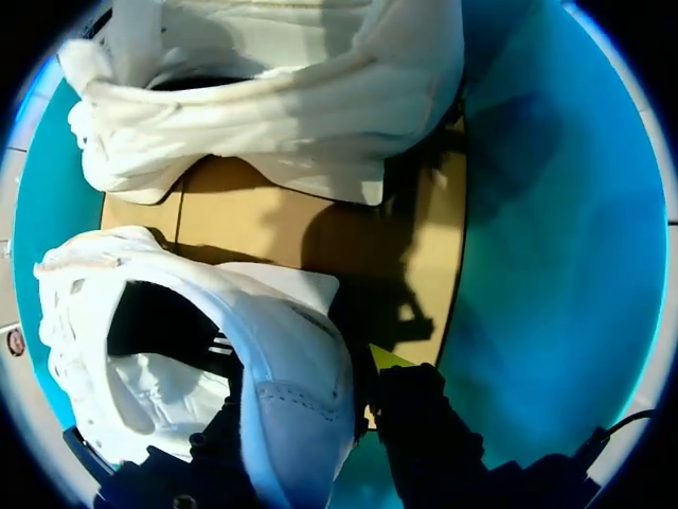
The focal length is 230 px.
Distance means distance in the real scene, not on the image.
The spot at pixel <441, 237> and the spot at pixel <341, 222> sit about 67 mm from each other.
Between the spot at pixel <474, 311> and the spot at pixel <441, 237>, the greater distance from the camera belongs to the spot at pixel <441, 237>.
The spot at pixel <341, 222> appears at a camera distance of 139 mm.
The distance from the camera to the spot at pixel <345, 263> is 140 mm.
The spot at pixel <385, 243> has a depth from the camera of 139 mm.
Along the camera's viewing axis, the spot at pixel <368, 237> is 139 mm out.
